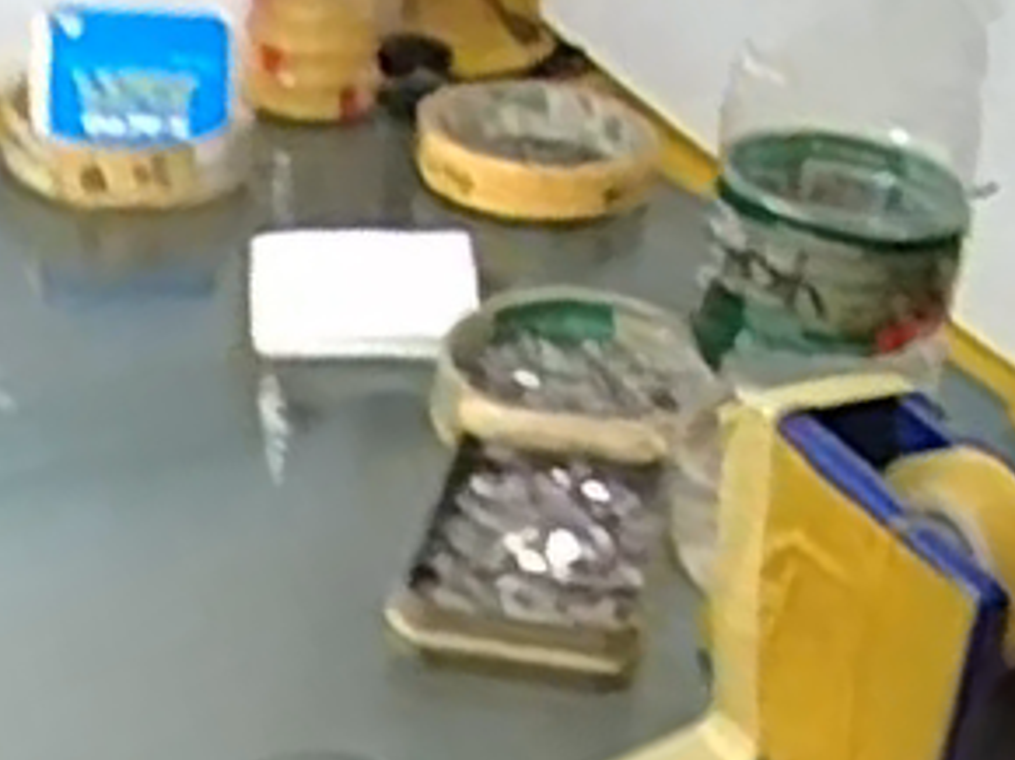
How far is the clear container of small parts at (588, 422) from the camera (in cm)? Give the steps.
Opposite edges: (437, 357), (711, 386)
Real size ≈ 8.1 cm
Size in pixels = √((711 - 437)² + (386 - 357)²) = 276 px
Focal length ≈ 2210 px
Depth = focal length · real size / size in pixels = 2210 · 8.1 / 276 = 64.9 cm
